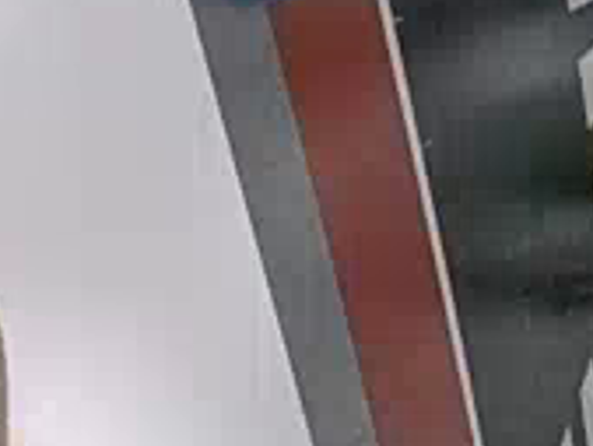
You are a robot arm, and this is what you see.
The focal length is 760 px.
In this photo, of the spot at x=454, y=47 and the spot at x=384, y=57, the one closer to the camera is the spot at x=384, y=57.
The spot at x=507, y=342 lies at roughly three hundred ninety-seven centimetres from the camera.
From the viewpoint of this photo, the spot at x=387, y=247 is two hundred eighty-one centimetres away.
